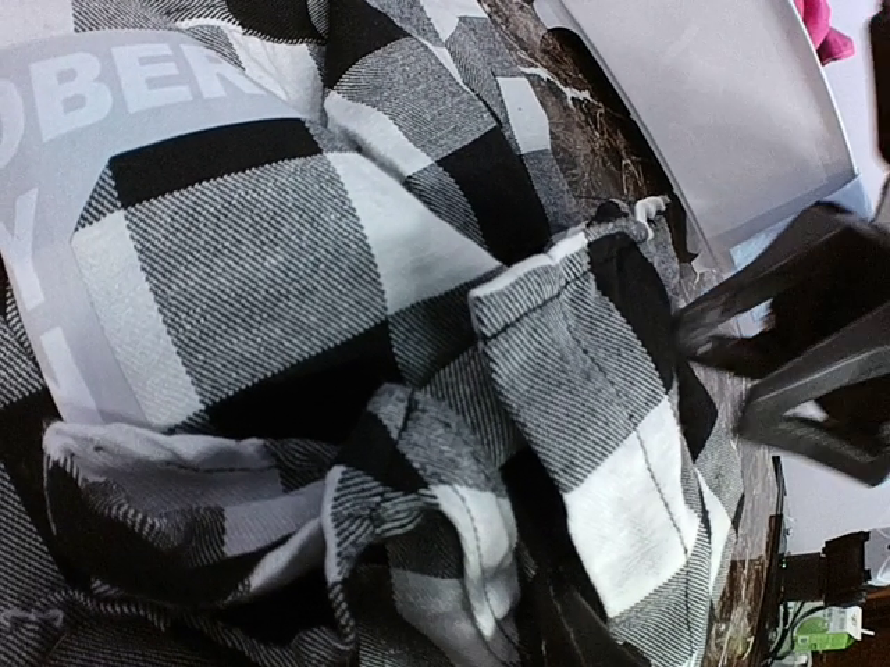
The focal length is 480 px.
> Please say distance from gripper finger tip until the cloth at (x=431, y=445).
About 40 millimetres from the cloth at (x=431, y=445).
